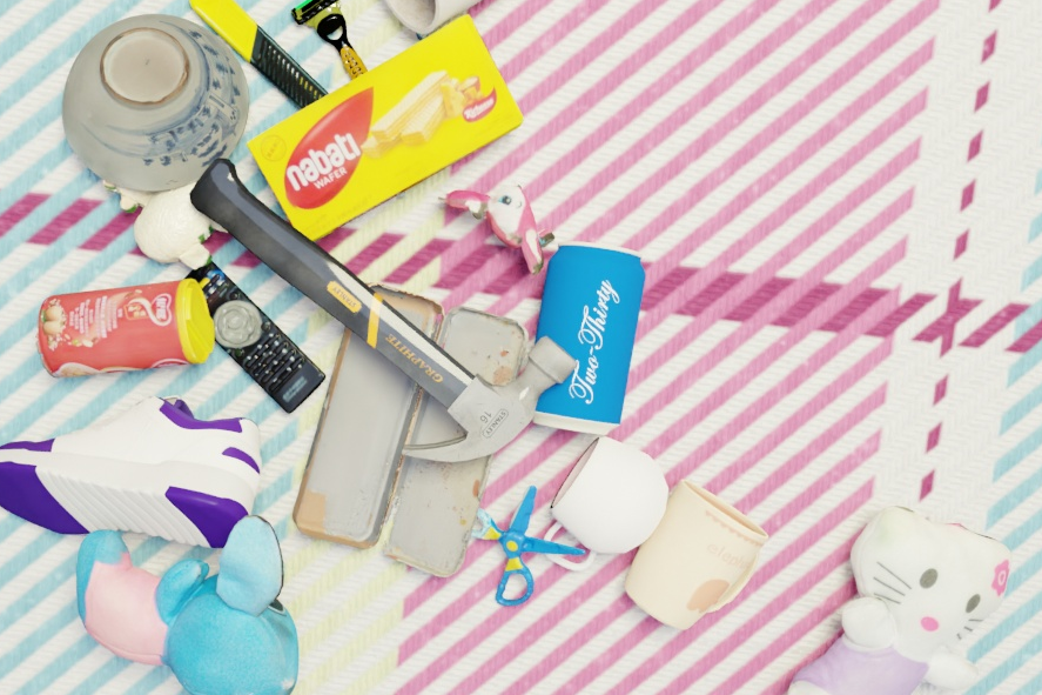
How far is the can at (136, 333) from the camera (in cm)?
84.9
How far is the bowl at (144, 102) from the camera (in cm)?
82.9
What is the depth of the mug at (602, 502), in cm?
88.4
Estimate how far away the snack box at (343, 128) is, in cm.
85.0
